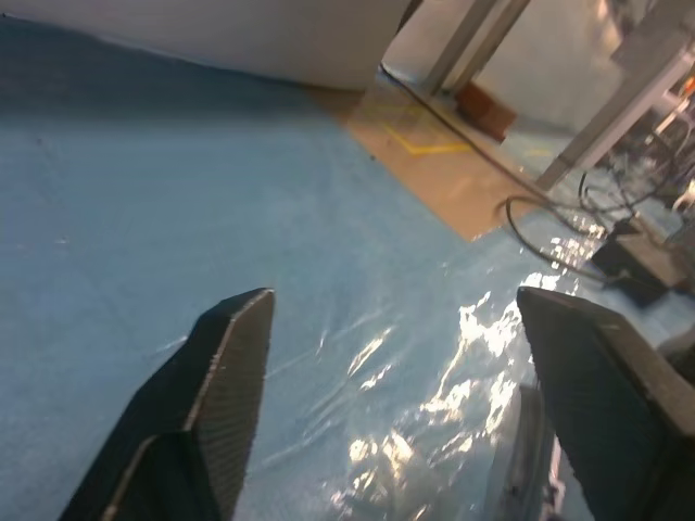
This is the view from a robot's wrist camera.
The distance from the camera to point (x=557, y=159) is 31 inches.
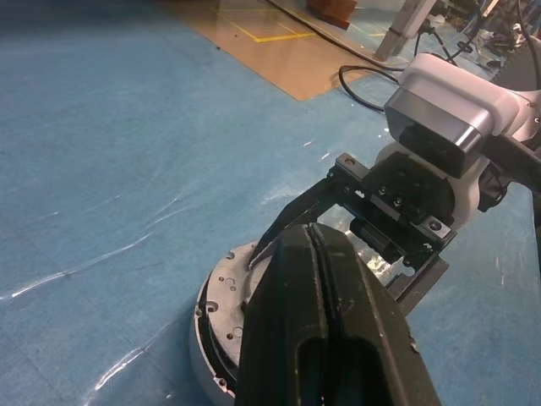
The distance from the camera to point (x=47, y=302) is 7 inches.
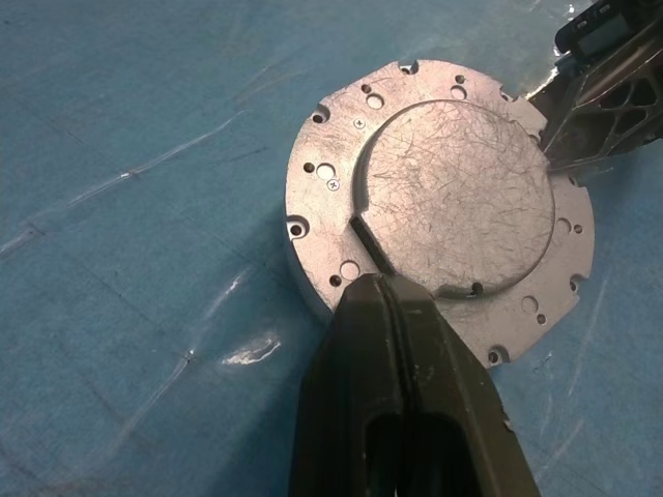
The distance from the camera to point (x=156, y=75) is 7 inches.
